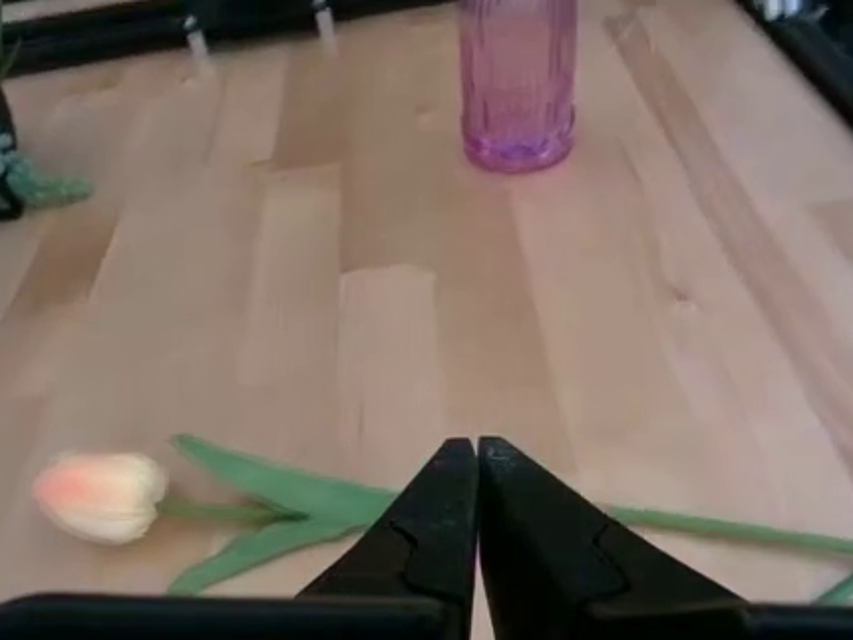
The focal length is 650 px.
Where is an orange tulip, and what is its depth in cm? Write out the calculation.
Pixel: (104, 497)
Endpoints: (34, 498), (162, 498)
Span in the image = 162 - 34 = 128 px
Actual span ≈ 4.8 cm
Depth = focal length * actual span / span in the image = 650 * 4.8 / 128 = 24.4 cm
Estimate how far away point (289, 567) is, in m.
0.238
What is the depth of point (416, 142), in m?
0.404
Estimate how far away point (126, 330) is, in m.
0.332
